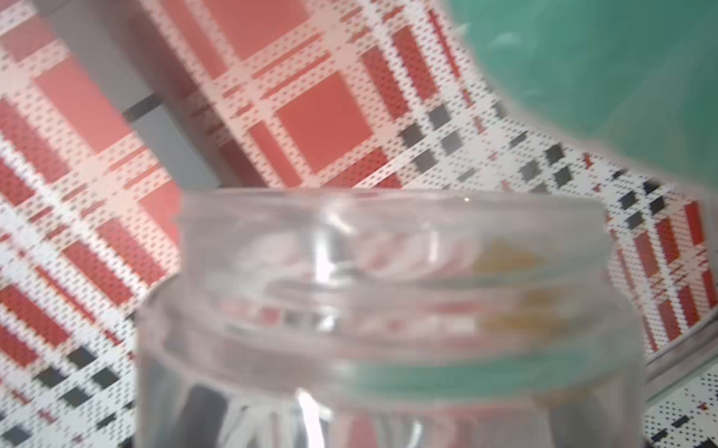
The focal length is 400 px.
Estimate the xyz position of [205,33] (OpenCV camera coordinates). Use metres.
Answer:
(-0.128, -0.151, 0.336)

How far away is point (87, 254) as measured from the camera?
15.25 inches

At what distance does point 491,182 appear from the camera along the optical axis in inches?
17.46

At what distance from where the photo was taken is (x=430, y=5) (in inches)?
14.32

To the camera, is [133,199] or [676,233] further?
[676,233]

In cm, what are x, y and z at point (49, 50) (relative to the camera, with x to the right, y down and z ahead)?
(-23.9, -12.8, 31.9)

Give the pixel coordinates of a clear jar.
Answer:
[388,358]

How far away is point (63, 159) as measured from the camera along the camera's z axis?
1.155 feet

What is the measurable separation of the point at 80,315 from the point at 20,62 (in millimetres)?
217

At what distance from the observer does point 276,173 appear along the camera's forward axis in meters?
0.392

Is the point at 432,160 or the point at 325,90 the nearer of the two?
the point at 325,90

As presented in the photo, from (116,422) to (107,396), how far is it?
34mm

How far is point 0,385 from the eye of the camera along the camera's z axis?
1.388 ft

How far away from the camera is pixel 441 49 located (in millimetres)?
381

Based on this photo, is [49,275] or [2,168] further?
[49,275]

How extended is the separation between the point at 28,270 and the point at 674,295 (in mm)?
757

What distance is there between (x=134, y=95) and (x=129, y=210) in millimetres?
114

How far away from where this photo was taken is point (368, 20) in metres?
0.358
